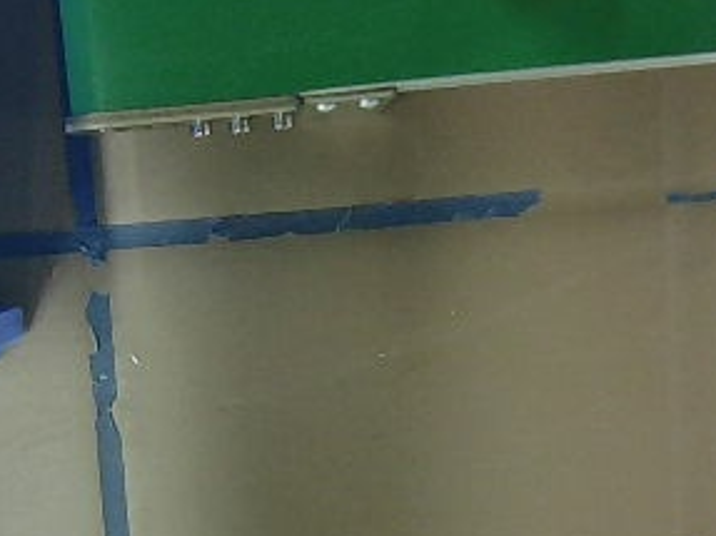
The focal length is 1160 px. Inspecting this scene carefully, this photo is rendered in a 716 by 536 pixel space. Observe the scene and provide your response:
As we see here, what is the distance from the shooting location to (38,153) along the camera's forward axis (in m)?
0.457

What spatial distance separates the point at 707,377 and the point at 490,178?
4.86 inches

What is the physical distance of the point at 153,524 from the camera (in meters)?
0.467

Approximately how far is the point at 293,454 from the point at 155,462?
57 mm

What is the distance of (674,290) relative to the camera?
0.493 meters

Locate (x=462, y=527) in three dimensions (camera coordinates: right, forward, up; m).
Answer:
(0.044, 0.484, -0.108)

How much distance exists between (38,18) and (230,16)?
0.340ft

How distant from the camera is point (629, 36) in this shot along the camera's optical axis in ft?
1.354

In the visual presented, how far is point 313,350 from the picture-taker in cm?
47.3

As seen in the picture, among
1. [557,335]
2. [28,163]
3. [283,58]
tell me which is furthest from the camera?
[557,335]

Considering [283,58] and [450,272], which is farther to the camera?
[450,272]

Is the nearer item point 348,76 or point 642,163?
point 348,76

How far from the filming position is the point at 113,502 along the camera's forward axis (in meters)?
0.464

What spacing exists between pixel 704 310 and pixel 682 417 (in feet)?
0.149

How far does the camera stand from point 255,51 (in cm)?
39.6

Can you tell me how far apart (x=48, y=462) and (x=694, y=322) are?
0.273m

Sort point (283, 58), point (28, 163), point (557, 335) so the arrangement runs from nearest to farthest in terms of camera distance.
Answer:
point (283, 58) → point (28, 163) → point (557, 335)

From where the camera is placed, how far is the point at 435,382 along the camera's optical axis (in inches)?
18.92

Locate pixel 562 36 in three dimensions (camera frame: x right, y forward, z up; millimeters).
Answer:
(69, 410, 78)

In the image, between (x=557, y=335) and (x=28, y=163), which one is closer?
(x=28, y=163)

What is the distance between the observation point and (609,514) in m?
0.492

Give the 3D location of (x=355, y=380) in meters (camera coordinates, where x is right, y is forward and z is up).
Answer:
(-0.001, 0.476, -0.046)

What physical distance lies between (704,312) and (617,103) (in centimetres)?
9.4
